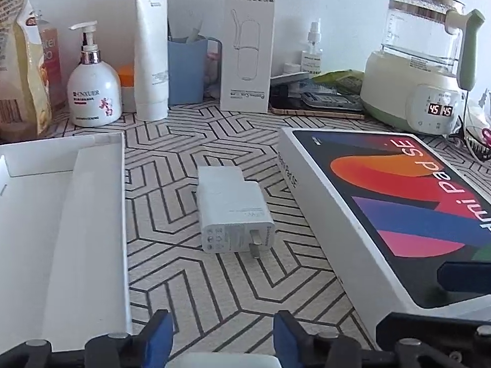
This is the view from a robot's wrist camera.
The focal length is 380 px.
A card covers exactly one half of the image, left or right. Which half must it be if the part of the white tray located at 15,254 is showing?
right

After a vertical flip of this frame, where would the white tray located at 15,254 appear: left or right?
left

